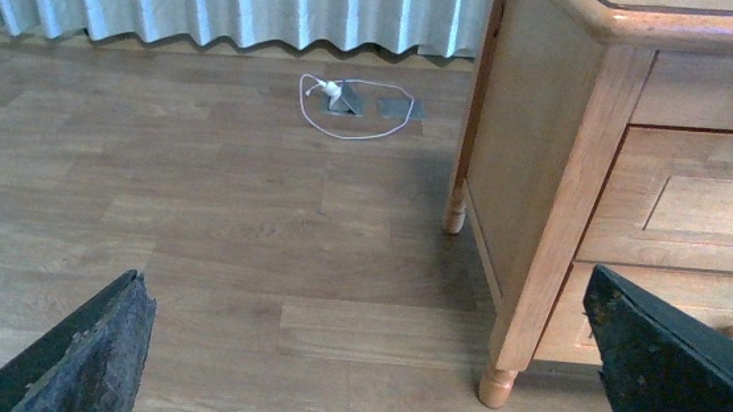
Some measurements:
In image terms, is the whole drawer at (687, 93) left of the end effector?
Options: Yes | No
No
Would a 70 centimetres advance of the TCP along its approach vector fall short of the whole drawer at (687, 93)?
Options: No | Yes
No
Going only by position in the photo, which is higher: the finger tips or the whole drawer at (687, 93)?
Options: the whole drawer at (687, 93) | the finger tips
the whole drawer at (687, 93)
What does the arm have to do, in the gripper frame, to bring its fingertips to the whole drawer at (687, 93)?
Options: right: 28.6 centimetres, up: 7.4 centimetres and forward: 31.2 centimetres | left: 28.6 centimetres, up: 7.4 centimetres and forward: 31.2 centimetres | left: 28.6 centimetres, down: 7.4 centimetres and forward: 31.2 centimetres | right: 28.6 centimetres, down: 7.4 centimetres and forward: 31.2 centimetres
right: 28.6 centimetres, down: 7.4 centimetres and forward: 31.2 centimetres
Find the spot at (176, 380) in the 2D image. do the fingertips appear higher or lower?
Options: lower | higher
higher
